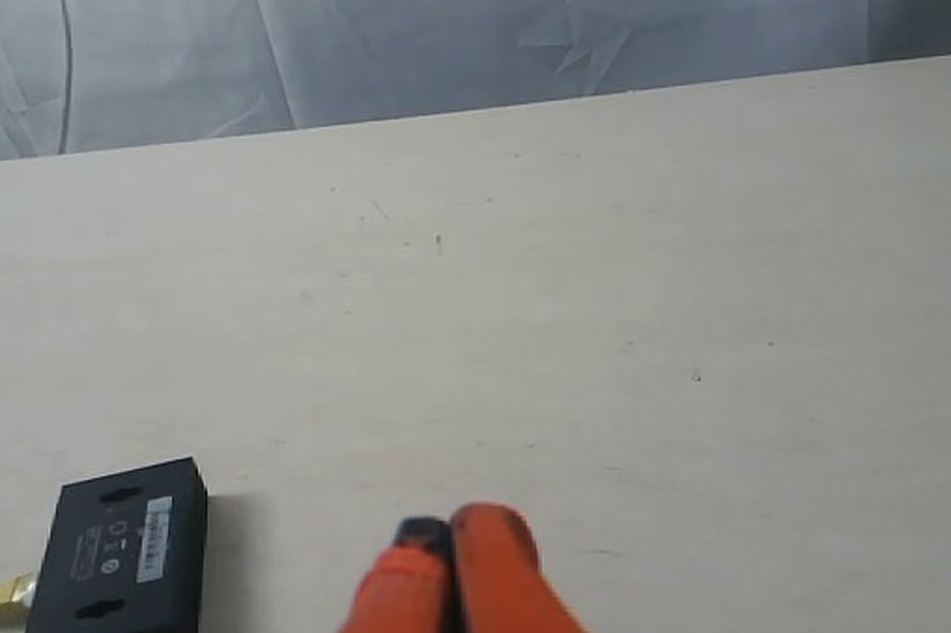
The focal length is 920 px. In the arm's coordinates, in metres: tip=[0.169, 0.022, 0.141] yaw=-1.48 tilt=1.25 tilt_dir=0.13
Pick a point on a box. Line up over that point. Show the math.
Box: pixel (120, 570)
Going straight down, the gripper lands: below the image
Error right in the image ≈ -0.132 m
Error up in the image ≈ 0.135 m
Image right, in the arm's axes = (cos(yaw), sin(yaw)) = (cos(-1.48), sin(-1.48)) = (0.091, -0.996)
Image up, in the arm's axes = (-sin(yaw), cos(yaw)) = (0.996, 0.091)
Move = error right × image right + error up × image up = -0.132 × (0.091, -0.996) + 0.135 × (0.996, 0.091) = (0.122, 0.144) m
Target = tip + move = (0.169, 0.022) + (0.122, 0.144) = (0.291, 0.166) m
Distance to move = √(0.122² + 0.144²) = 0.189 m
Lined up to begin with (within 0.02 m)? 0.189 ≥ 0.02, so no
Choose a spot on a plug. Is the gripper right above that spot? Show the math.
Plug: pixel (0, 596)
Going straight down, the gripper lands: below the image
Error right in the image ≈ -0.183 m
Error up in the image ≈ 0.138 m
Image right, in the arm's axes = (cos(yaw), sin(yaw)) = (cos(-1.48), sin(-1.48)) = (0.091, -0.996)
Image up, in the arm's axes = (-sin(yaw), cos(yaw)) = (0.996, 0.091)
Move = error right × image right + error up × image up = -0.183 × (0.091, -0.996) + 0.138 × (0.996, 0.091) = (0.121, 0.195) m
Target = tip + move = (0.169, 0.022) + (0.121, 0.195) = (0.290, 0.217) m
Distance to move = √(0.121² + 0.195²) = 0.229 m
Lined up (within 0.02 m)? 0.229 ≥ 0.02, so no
